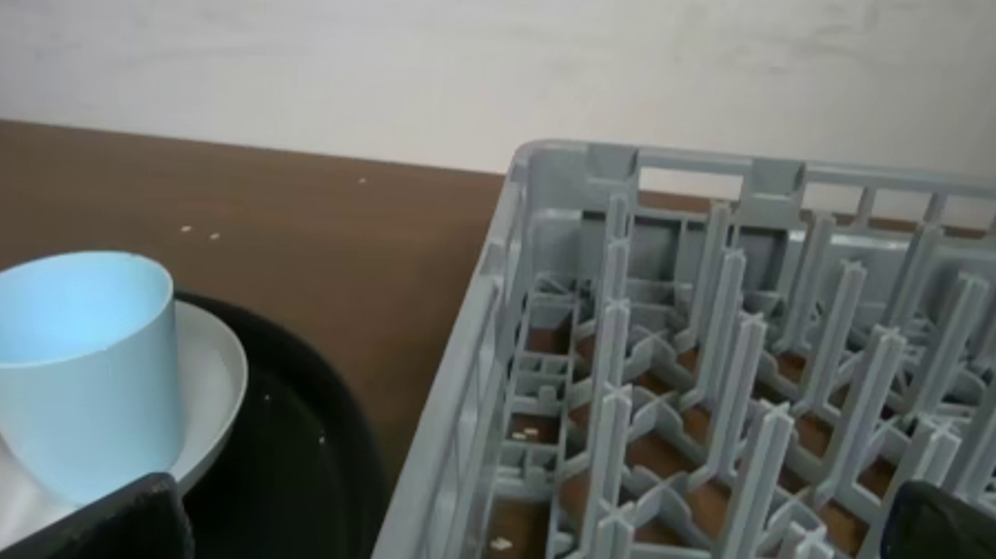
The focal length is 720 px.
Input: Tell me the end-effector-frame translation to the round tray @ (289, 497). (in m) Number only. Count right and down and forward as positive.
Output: (-0.103, 0.154, 0.165)
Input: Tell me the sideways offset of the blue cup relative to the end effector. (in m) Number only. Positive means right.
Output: -0.200
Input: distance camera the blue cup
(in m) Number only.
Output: 0.306
